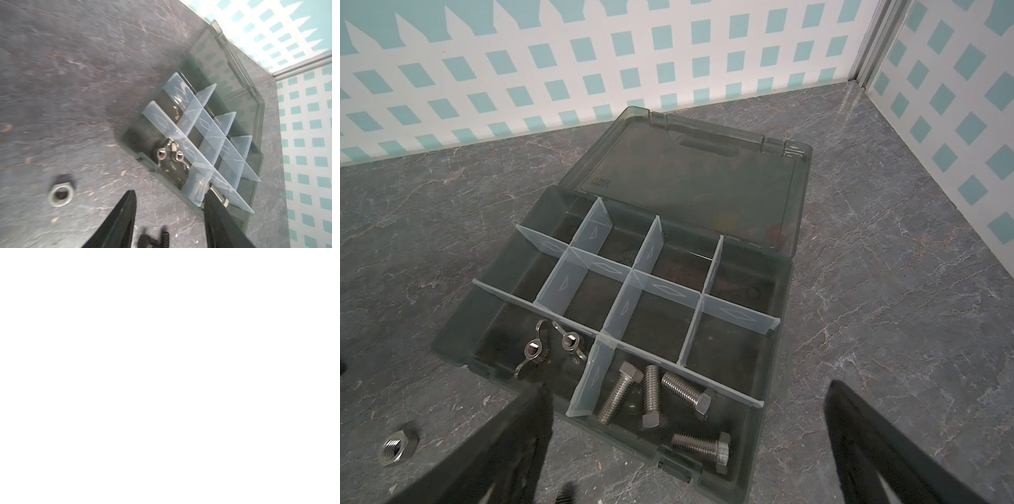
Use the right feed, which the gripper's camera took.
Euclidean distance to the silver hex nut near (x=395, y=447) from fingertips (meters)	0.34
